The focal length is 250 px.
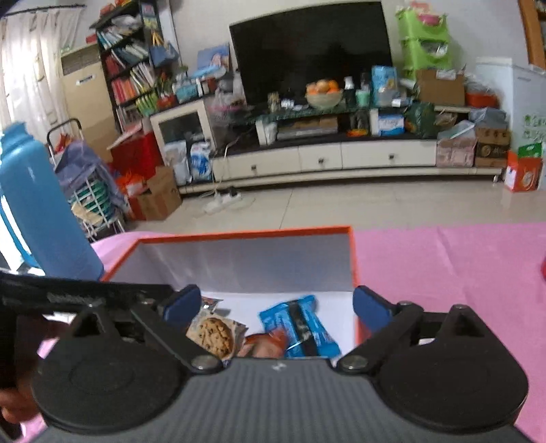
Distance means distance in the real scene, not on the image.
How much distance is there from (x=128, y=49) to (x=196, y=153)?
1.200 metres

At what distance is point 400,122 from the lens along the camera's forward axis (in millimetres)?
1206

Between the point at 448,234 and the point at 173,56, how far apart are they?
7.199 feet

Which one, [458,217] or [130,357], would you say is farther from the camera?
[458,217]

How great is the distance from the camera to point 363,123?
135.0 centimetres

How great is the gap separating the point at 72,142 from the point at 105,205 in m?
0.530

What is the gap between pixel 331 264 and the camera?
0.903 ft

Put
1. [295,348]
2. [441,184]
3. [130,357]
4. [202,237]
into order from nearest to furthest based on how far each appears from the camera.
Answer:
1. [130,357]
2. [295,348]
3. [202,237]
4. [441,184]

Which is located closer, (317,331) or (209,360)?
(209,360)

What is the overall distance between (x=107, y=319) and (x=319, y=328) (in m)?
0.205

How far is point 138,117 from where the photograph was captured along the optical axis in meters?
1.785

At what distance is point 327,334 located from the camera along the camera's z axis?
0.236 m

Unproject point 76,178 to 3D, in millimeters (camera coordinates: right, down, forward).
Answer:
(-1150, -272, 1072)

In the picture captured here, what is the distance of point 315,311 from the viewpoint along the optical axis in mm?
283

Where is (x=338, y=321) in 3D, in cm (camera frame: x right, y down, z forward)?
(6.3, 10.5, 26.5)

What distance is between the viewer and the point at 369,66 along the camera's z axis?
4.129ft

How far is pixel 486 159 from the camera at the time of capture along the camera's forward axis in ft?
3.677

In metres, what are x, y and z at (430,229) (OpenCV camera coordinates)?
(0.246, 0.005, 0.370)

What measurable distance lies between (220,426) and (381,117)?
1461 millimetres

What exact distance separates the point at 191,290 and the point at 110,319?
0.050 meters

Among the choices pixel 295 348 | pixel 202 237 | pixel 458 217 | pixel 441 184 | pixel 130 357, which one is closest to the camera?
pixel 130 357

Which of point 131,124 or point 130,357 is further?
point 131,124

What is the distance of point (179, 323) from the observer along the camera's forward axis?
0.104m
